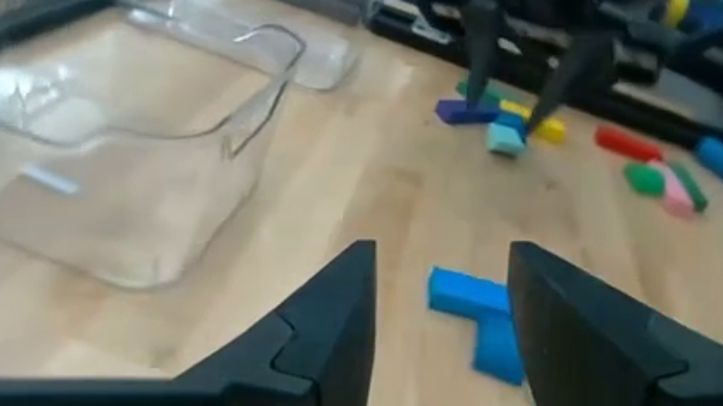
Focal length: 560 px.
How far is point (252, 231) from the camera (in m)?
0.36
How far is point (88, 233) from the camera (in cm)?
31.4
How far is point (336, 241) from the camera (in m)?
0.37
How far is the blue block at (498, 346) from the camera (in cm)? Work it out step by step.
True size ≈ 3.4 cm
Endpoints: (498, 317), (498, 377)
Size in pixels = 377 − 317 = 60 px
Distance = focal length × true size / size in pixels = 560 × 3.4 / 60 = 31.7 cm
